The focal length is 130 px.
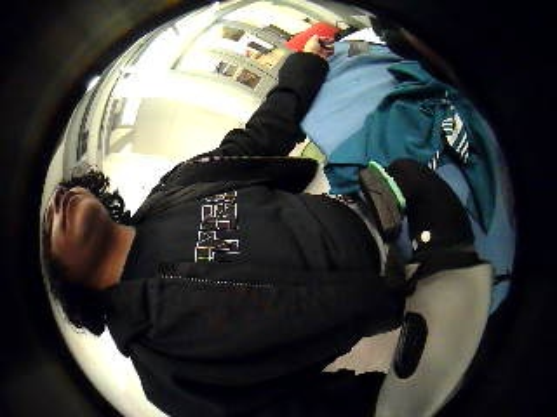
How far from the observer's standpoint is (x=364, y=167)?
0.150m

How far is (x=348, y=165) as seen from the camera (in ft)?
0.566

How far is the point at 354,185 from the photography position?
0.191 meters

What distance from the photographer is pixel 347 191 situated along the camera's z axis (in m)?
0.210
